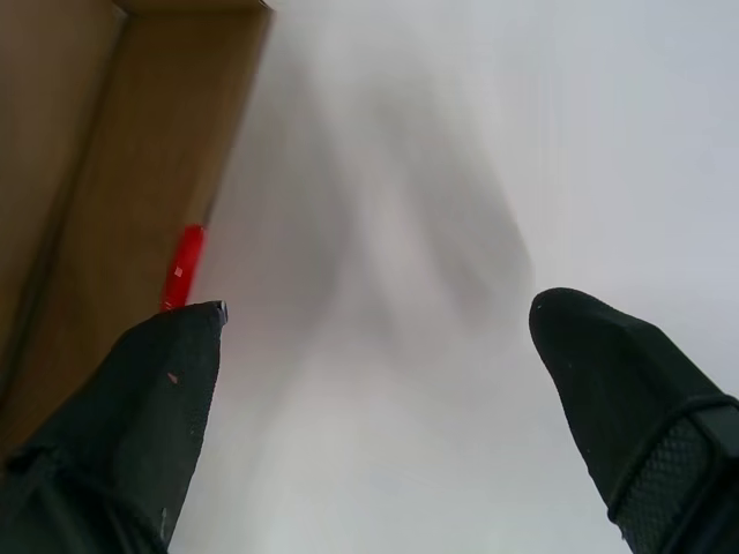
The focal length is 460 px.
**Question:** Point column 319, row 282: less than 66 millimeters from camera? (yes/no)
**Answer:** No.

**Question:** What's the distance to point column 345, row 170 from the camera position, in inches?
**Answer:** 6.2 inches.

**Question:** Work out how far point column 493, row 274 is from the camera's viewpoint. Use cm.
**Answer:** 14.6 centimeters.

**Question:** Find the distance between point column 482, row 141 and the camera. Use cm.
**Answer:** 15.2 centimeters.

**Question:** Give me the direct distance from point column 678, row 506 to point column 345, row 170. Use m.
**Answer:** 0.129 meters.

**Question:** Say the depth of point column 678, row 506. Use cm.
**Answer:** 5.8 centimeters.

